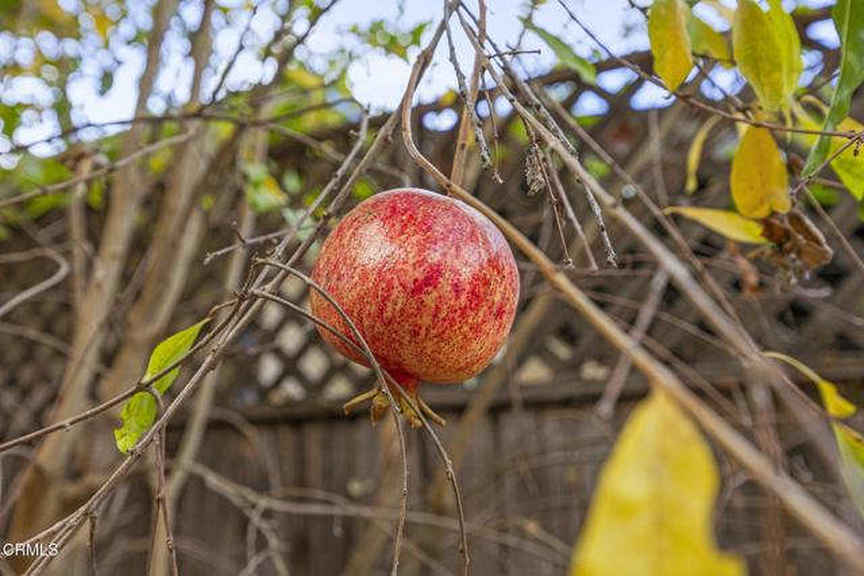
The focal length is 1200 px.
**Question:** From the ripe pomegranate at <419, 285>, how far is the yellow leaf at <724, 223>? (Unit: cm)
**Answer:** 23.6 centimeters

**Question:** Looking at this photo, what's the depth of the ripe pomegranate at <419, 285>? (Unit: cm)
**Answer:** 45.0 centimeters

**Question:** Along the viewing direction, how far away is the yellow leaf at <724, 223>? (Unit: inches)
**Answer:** 24.5 inches

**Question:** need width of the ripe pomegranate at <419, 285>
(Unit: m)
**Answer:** 0.078 meters

